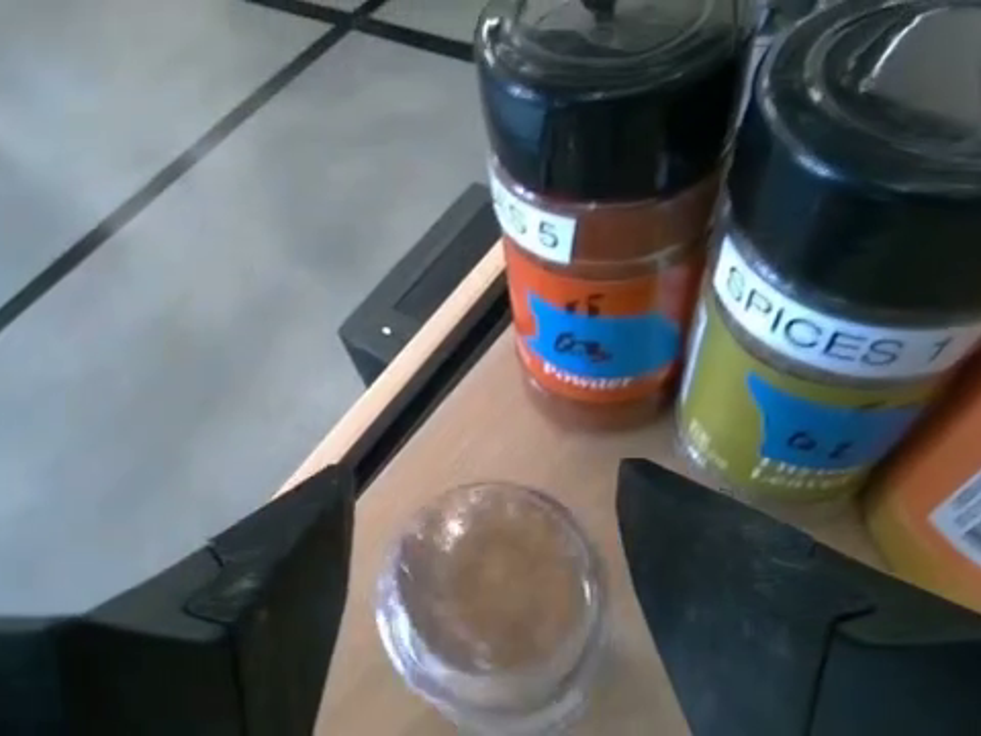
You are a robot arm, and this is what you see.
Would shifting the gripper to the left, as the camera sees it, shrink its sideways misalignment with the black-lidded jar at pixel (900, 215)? no
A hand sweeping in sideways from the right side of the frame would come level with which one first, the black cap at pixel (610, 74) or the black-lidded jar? the black-lidded jar
